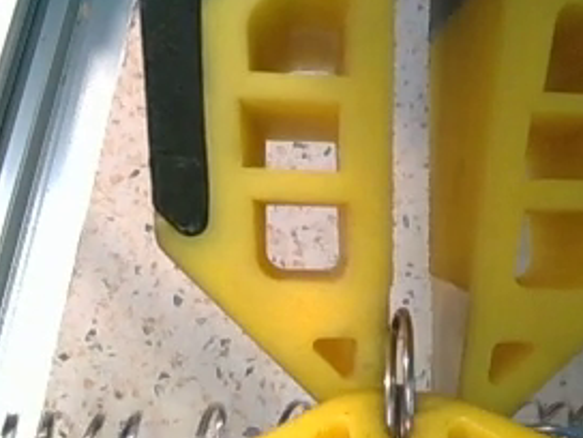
The camera is separated from the spot at (20, 50) by 31 centimetres.
From the viewpoint of this photo, the spot at (178, 196) is 9 centimetres away.
The camera sees the spot at (67, 348) at a depth of 27 centimetres.
The direct distance between the spot at (410, 409) and the spot at (67, 348) works out to 20 centimetres.
Seen from the camera, the spot at (410, 409) lies at a depth of 9 centimetres.
The camera sees the spot at (236, 164) at a depth of 9 centimetres.
Measured from the camera, the spot at (571, 108) is 9 centimetres away.
